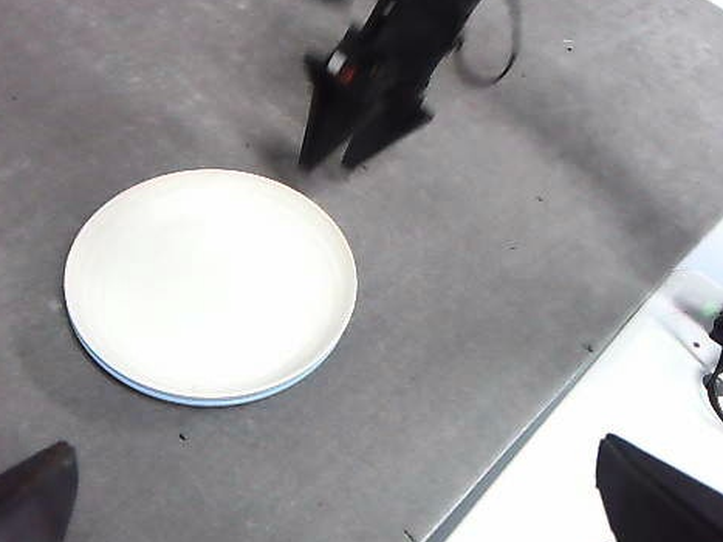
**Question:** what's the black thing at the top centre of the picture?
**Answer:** a robot gripper

**Question:** Let me know how far beyond the surface at (169,313) the surface at (497,129) sits along the viewing direction. Report lengths in centimeters. Roughly is fine. Say it as you would aloud.
**Answer:** twenty-two centimetres

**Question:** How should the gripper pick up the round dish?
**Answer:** Grip it gently by the rim and keep it level while lifting.

**Question:** The white plate at (209,281) is how far from the camera? Report lengths in centimeters. Roughly is fine. Say it as you would aloud.
**Answer:** fifty-one centimetres

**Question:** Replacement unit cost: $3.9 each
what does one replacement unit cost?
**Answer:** One replacement unit costs $3.9.

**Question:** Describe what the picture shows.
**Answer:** A white plate with a blue underside sits on a grey tabletop, with a black robot gripper just behind it and dark gripper fingers at the lower corners.

**Question:** How far do you reckon the blue plate at (191,392) is from the white plate at (209,281)? Report lengths in centimeters. Roughly is fine. Say it as you would aloud.
**Answer:** nine centimetres

